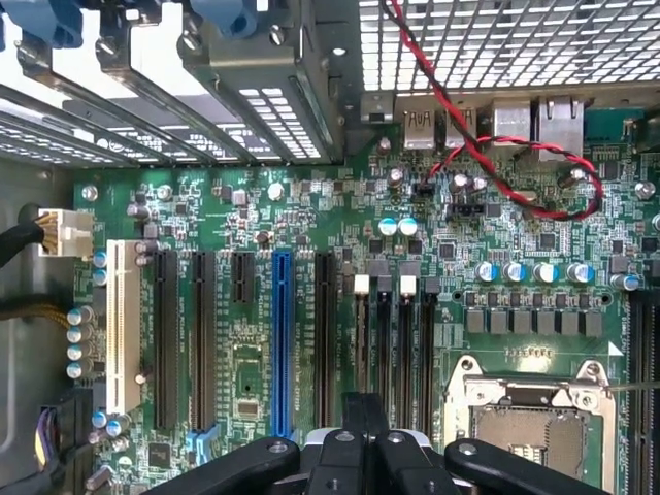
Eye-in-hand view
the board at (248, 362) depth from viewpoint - 20.6 centimeters
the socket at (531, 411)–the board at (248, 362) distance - 13.8 centimeters
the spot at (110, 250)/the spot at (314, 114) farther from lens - the spot at (110, 250)
